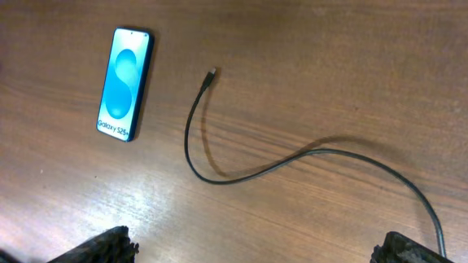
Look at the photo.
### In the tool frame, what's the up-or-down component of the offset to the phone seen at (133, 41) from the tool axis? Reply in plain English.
According to the wrist camera, the phone sits relative to the claw's center line at 5.1 cm up.

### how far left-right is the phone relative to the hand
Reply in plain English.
Taken left-right from the claw, the phone is located 18.2 cm to the left.

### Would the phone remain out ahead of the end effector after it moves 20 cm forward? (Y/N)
Y.

